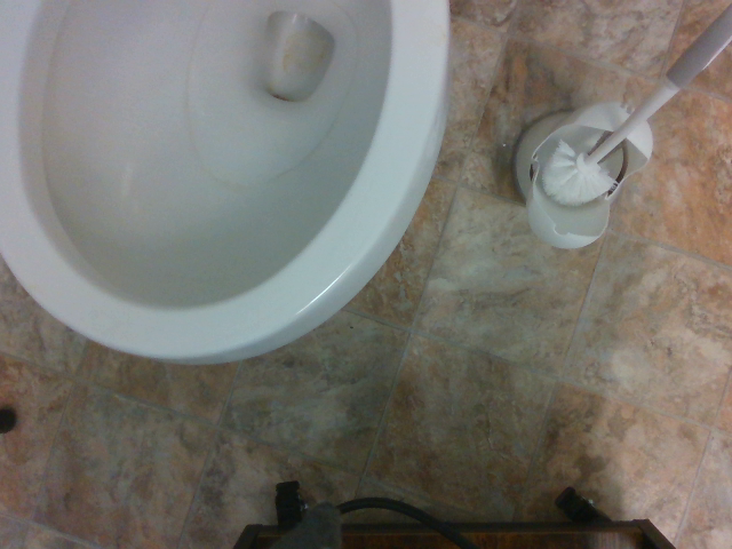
### Please give distance of the spot at pixel [177, 502] from the brush near [666, 94].
Around 0.742 m, point to point.

### how far away is the brush near [666, 94] from the camera in this shot
The brush near [666, 94] sits about 0.567 m away.

### Give an estimate of the distance between the spot at pixel [565, 446] and the spot at pixel [312, 108].
roughly 0.523 m

### Give an estimate of the distance between the spot at pixel [582, 422] and the spot at pixel [654, 125].
It's about 0.386 m.

### Estimate the true distance between the spot at pixel [76, 390] and the spot at pixel [708, 345].
Best guess: 0.809 m.

### Depth comparison between the spot at pixel [312, 108] and the spot at pixel [582, 422]: which is farther?
The spot at pixel [582, 422], by depth.

### How far is the spot at pixel [708, 345] from me, looking through this camera?
0.876 m from the camera.

